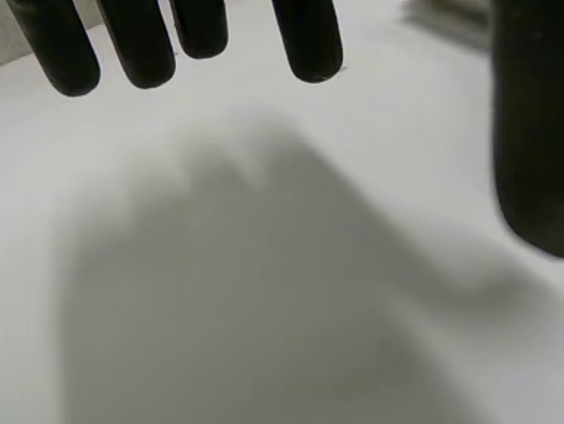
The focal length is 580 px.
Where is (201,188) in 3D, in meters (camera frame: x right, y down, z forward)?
(-0.039, -0.012, 0.276)

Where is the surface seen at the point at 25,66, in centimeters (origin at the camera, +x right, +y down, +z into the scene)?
(-22.7, -12.9, 50.1)

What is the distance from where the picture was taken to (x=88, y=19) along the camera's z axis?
0.533m

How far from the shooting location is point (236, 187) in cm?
26.9

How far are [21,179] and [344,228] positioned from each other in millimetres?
200

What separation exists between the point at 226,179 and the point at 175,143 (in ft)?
0.181

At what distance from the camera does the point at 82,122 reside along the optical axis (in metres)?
0.366

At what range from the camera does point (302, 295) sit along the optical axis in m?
0.210

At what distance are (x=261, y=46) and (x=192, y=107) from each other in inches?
2.98

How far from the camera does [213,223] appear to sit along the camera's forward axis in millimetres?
254

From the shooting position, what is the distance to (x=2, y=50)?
0.526m

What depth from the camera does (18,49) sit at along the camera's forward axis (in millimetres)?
529

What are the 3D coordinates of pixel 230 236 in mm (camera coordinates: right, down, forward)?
(-22, 10, 244)

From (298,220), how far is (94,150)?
0.499 feet

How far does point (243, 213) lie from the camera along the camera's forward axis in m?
0.253

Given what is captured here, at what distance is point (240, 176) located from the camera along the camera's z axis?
27.4 centimetres
